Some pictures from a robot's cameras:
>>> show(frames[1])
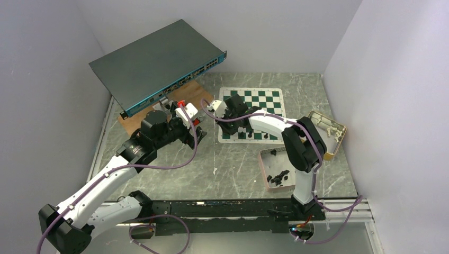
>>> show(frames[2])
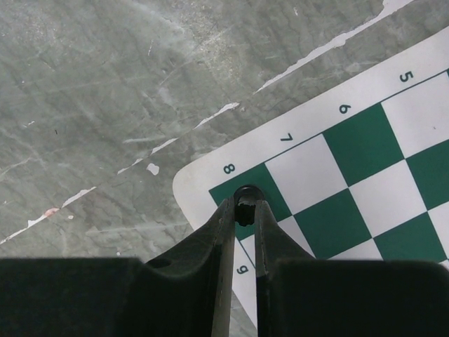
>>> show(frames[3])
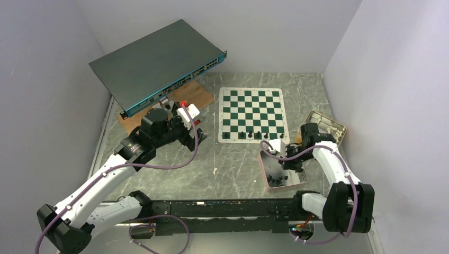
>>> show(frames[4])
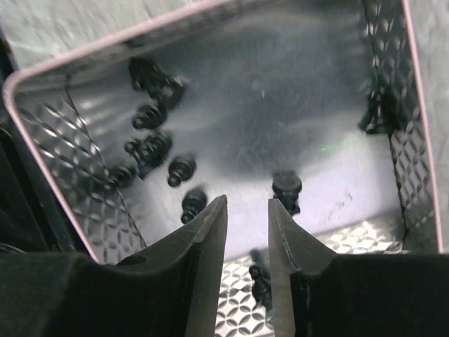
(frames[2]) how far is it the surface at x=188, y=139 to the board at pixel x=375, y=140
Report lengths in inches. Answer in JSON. {"result_in": 4.3}
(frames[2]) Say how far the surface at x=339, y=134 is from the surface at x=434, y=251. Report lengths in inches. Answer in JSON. {"result_in": 3.9}
